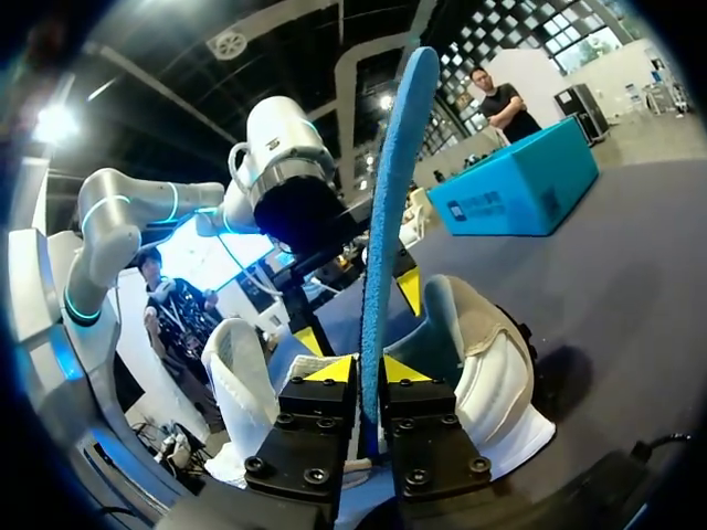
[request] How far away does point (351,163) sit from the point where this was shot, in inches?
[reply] 273.1 in.
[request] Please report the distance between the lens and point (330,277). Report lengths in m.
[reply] 2.726 m.
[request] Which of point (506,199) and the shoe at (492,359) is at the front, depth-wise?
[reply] The shoe at (492,359).
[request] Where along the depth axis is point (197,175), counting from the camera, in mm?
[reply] 4488 mm.
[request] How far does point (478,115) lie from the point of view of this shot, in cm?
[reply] 487.9 cm.
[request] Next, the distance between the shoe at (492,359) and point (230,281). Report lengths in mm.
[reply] 1929 mm.
